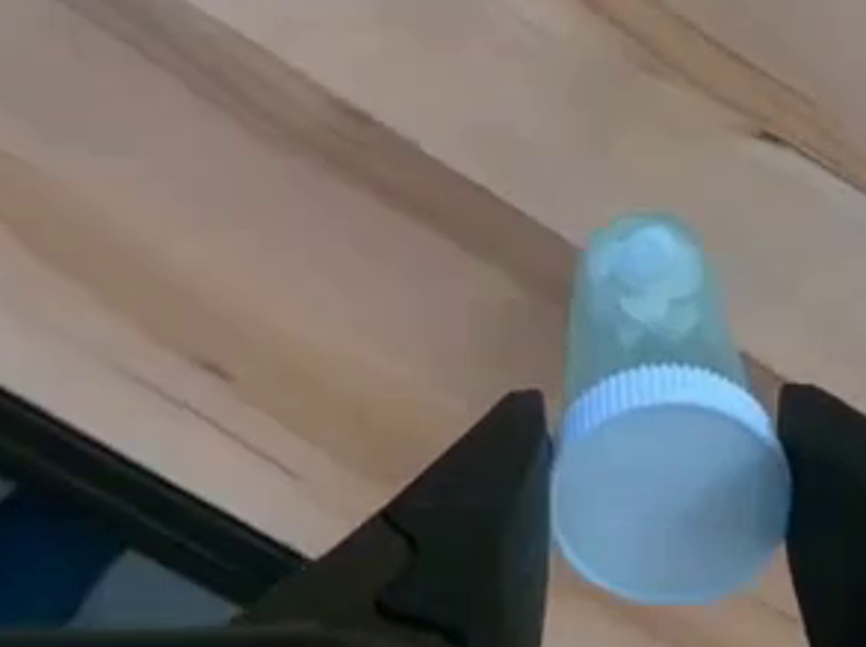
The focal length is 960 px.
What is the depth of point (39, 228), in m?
0.180
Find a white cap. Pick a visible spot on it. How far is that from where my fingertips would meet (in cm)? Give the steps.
Where the fingertips would meet: at (672, 425), depth ≈ 10.9 cm
White cap: at (669, 488), depth ≈ 9.5 cm
Forward = object depth - fingertip depth = 9.5 - 10.9 = -1.4 cm
Right of the fingertips ≈ -0.2 cm
Down from the fingertips ≈ 0.4 cm
Straight-line distance = sqrt(forward^2 + right^2 + down^2) = sqrt((-1.4)^2 + (-0.2)^2 + 0.4^2) = 1.5 cm
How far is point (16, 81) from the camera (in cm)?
16.9
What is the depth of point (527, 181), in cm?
16.8
